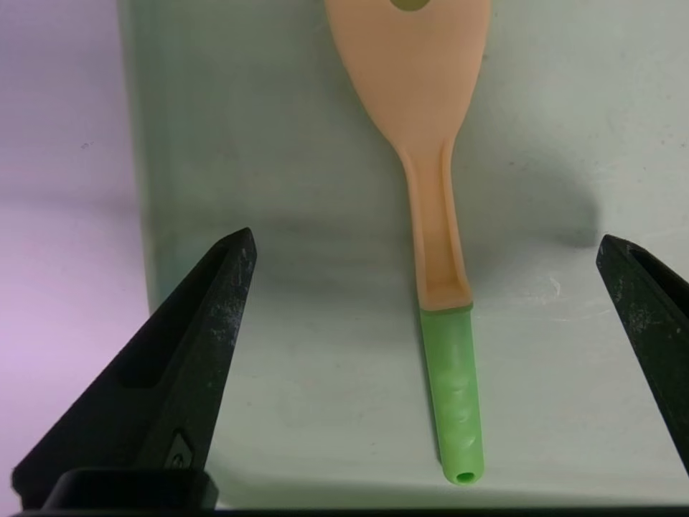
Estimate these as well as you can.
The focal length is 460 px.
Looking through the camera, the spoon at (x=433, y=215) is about 11.9 centimeters away.
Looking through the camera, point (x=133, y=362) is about 8.3 centimeters away.
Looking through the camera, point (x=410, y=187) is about 11.6 centimeters away.
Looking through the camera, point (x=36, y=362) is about 15.7 centimeters away.
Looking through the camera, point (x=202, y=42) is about 11.6 centimeters away.
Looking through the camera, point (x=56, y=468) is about 6.5 centimeters away.
